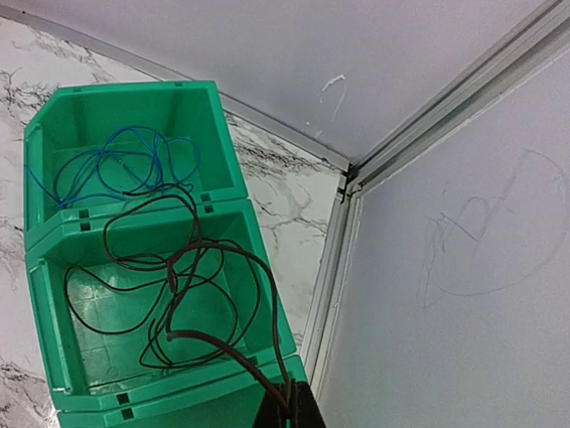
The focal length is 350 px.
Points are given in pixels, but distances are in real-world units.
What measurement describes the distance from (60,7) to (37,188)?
27.8 centimetres

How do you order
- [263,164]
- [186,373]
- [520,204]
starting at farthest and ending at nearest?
[263,164] → [520,204] → [186,373]

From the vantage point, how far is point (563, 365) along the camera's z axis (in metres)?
0.14

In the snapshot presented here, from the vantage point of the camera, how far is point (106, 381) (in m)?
0.23

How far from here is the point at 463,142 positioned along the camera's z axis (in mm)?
315

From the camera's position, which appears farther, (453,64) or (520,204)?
(453,64)

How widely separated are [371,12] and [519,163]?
0.621 feet

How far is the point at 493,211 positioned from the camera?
0.804 feet

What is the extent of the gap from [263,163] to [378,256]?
166 millimetres

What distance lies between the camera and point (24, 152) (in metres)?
0.24

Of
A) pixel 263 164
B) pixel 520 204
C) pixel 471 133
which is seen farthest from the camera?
pixel 263 164

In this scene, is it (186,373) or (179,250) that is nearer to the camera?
(186,373)

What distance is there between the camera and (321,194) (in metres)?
0.40

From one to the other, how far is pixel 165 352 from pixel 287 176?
228mm

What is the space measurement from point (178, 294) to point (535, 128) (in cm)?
33.0

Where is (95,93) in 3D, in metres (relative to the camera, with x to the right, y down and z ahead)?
(-0.154, -0.099, 0.243)

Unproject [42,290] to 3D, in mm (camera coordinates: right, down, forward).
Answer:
(-174, 54, 204)

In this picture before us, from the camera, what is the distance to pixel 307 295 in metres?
0.34

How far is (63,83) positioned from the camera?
31.5 centimetres

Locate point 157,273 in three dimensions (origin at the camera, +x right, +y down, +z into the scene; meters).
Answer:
(-0.110, 0.051, 0.285)

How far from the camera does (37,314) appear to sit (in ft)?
0.66

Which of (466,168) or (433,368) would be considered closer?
(433,368)

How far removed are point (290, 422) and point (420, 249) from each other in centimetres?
27.6
